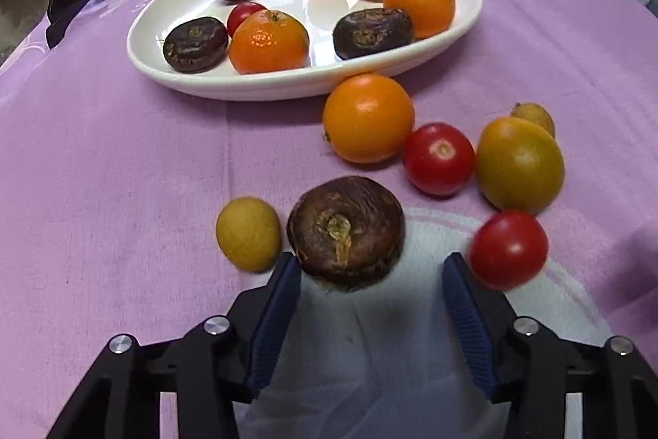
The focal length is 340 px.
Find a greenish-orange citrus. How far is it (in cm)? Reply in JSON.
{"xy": [520, 165], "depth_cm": 12.0}
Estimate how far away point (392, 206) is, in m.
0.12
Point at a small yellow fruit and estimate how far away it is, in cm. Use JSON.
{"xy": [248, 234], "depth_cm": 11.3}
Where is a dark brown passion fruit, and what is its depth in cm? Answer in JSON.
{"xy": [346, 237], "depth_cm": 11.2}
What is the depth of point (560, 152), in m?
0.12
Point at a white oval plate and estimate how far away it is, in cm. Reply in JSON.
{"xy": [433, 47], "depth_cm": 15.3}
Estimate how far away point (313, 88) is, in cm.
14.8
